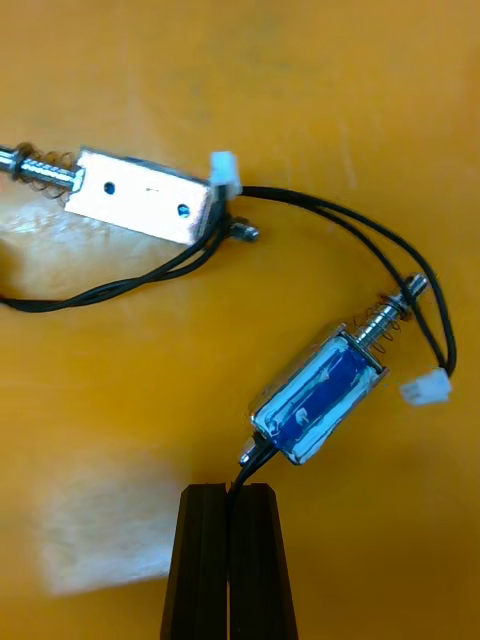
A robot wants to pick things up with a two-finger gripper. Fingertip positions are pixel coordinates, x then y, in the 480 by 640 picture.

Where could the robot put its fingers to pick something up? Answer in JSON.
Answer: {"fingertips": [[307, 313], [337, 452]]}

